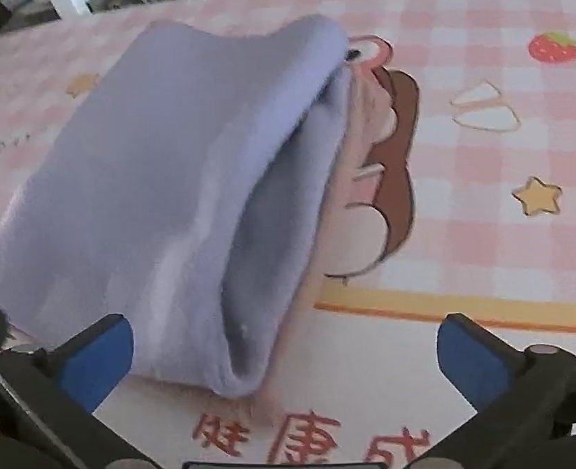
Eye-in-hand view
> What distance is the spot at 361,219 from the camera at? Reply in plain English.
Along the camera's viewing axis, the spot at 361,219 is 264 millimeters out.
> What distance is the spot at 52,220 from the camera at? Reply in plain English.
Along the camera's viewing axis, the spot at 52,220 is 254 millimeters out.
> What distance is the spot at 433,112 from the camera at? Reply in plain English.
Along the camera's viewing axis, the spot at 433,112 is 300 millimeters out.
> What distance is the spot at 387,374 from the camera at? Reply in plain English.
Along the camera's viewing axis, the spot at 387,374 is 210 millimeters out.
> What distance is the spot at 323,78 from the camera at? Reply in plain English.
Along the camera's viewing axis, the spot at 323,78 is 263 millimeters out.
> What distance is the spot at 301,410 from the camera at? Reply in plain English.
Along the camera's viewing axis, the spot at 301,410 is 210 millimeters out.
